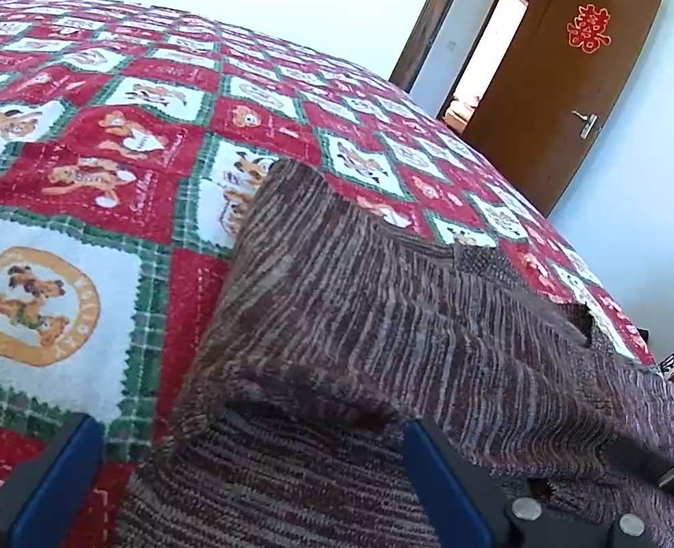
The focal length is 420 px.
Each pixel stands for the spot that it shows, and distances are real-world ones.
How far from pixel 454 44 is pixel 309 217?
14.036ft

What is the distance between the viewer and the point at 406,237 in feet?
0.909

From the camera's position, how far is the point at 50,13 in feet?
1.670

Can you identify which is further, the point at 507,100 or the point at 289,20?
the point at 507,100

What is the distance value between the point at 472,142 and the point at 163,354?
2896 millimetres

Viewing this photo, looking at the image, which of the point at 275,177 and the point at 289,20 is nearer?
the point at 275,177

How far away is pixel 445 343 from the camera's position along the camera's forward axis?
0.186 m

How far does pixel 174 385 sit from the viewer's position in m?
0.120

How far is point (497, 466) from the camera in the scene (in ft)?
0.496

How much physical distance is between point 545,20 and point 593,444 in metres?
2.849

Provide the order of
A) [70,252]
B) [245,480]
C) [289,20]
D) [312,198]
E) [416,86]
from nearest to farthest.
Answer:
[245,480]
[70,252]
[312,198]
[289,20]
[416,86]

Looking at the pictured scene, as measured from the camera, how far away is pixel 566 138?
1.997 metres

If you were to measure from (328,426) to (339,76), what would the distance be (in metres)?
0.802

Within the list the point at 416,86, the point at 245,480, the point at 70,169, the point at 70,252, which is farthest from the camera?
the point at 416,86

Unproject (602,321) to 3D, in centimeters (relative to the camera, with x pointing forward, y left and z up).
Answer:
(40.1, -30.2, -4.4)

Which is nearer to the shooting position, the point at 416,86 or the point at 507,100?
the point at 507,100

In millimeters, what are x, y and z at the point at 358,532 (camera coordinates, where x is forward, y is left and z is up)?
(108, -10, -75)

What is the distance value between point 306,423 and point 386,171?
310mm

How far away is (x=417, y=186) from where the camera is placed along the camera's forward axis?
1.348ft

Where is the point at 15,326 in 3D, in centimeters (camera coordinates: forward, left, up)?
(10.3, 10.0, -1.5)

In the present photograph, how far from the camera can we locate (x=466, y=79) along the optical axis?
153.23 inches

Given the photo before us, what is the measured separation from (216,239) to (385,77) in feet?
7.535

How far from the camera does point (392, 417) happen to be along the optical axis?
13.7cm
